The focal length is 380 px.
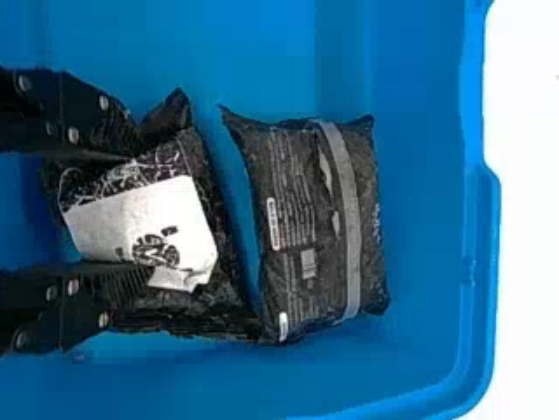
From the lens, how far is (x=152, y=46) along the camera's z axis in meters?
0.207

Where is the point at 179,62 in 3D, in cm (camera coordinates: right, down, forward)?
(-5.7, -8.3, 21.1)

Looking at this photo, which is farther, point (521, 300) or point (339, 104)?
point (521, 300)

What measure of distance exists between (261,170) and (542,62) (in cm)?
23.8

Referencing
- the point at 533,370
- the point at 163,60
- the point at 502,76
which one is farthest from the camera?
the point at 533,370

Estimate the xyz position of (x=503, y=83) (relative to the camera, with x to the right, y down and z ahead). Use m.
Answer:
(0.155, -0.088, 0.264)

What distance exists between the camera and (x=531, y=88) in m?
0.273

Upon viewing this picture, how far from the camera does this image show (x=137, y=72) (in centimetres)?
20.5

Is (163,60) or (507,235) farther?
(507,235)

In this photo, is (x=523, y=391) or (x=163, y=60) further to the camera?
(x=523, y=391)

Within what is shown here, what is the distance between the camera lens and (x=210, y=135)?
0.218m

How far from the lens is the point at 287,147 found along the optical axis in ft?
0.590

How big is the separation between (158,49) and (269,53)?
65 mm

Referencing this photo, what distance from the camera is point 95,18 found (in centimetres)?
19.6

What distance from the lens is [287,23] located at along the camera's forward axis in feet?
0.756

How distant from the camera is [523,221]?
279 mm

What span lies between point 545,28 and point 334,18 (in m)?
0.164

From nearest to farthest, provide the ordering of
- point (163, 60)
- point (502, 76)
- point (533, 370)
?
point (163, 60)
point (502, 76)
point (533, 370)

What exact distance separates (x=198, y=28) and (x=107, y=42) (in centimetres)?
5.0

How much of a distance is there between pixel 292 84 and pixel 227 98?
42 mm

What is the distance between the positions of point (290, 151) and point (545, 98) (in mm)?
219

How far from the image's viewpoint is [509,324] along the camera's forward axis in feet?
0.927

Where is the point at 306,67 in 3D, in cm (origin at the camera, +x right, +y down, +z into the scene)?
(1.7, -8.9, 23.7)
